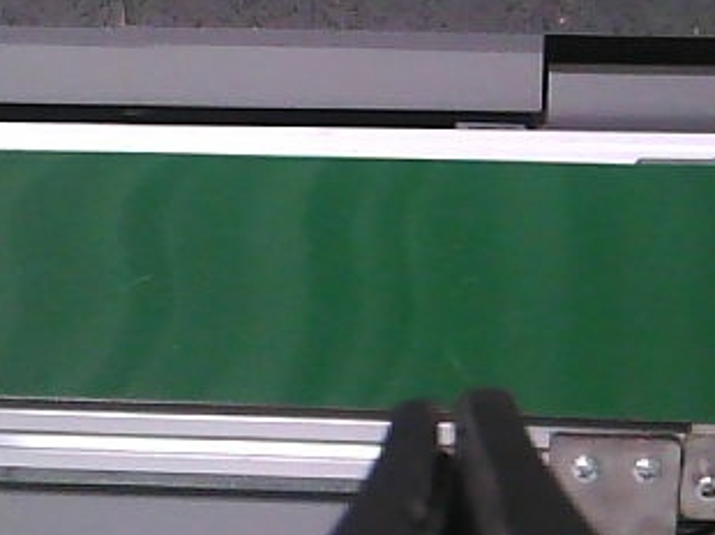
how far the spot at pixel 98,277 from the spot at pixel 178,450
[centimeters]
7.7 cm
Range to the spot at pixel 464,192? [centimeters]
40.6 cm
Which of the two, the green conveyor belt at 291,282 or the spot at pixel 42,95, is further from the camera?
the spot at pixel 42,95
